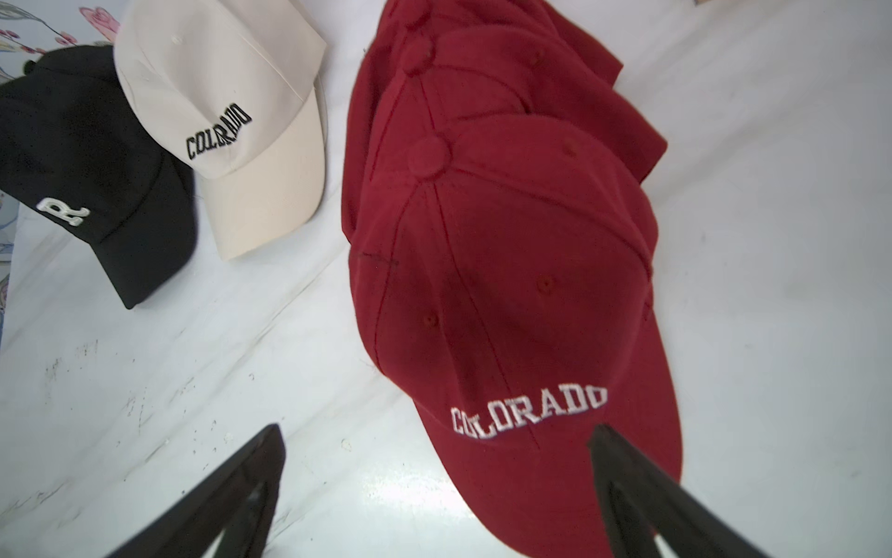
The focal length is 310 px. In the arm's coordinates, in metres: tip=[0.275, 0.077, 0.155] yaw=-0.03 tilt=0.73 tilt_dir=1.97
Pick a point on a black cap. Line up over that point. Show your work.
Black cap: pixel (85, 167)
Spot straight below the gripper: (477, 406)
Offset right in the image ≈ -0.398 m
Offset up in the image ≈ 0.179 m
Image right, in the arm's axes = (cos(yaw), sin(yaw)) = (cos(-0.03), sin(-0.03)) = (1.000, -0.030)
Image up, in the arm's axes = (-sin(yaw), cos(yaw)) = (0.030, 1.000)
Move = offset right × image right + offset up × image up = -0.398 × (1.000, -0.030) + 0.179 × (0.030, 1.000) = (-0.393, 0.191) m
Goal = tip + move = (0.275, 0.077) + (-0.393, 0.191) = (-0.118, 0.268) m
Distance to move = √((-0.393)² + 0.191²) = 0.437 m
Lined up to begin with (within 0.02 m)? 0.437 ≥ 0.02, so no
